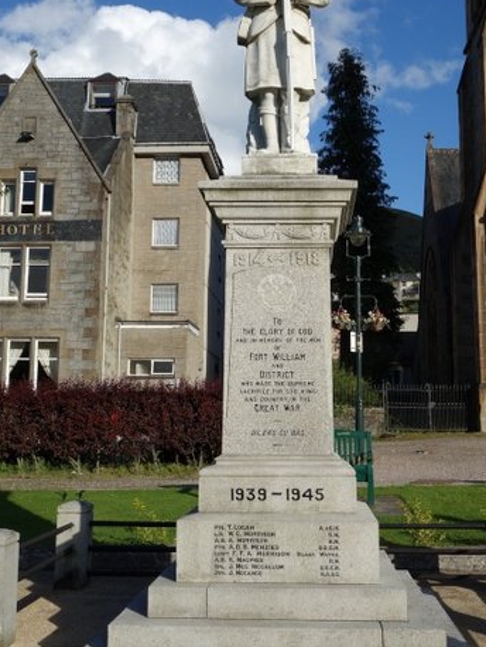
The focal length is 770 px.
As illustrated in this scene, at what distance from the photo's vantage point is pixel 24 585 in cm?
887

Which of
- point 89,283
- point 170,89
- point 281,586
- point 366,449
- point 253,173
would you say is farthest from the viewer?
point 170,89

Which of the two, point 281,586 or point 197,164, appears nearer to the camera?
point 281,586

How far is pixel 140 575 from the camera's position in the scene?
9284mm

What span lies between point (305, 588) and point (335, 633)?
1.58 ft

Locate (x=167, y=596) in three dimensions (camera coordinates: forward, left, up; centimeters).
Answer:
(587, 57, -205)

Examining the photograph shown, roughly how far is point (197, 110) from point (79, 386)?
18254mm

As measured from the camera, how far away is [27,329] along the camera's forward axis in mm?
28828

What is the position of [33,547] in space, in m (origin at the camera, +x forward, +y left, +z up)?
(9.94, 2.66, -2.84)

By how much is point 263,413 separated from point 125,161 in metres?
26.6

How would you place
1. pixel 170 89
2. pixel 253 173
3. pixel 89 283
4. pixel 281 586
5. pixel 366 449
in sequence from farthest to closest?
pixel 170 89, pixel 89 283, pixel 366 449, pixel 253 173, pixel 281 586

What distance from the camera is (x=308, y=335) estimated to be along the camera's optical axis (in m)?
6.74

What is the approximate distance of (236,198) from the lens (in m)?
6.95

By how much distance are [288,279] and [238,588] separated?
263 cm

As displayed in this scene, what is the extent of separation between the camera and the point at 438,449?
22.3 m

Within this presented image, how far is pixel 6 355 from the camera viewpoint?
28.8 metres

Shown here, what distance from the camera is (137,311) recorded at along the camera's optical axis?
32.8 metres

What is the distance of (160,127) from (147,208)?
382 centimetres

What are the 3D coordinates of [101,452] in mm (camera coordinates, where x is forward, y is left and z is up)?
(19877, 3625, -3296)

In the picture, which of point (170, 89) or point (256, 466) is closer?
point (256, 466)

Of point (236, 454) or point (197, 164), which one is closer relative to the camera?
point (236, 454)

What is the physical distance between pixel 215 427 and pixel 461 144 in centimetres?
2016

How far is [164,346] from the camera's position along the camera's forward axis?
3014 cm
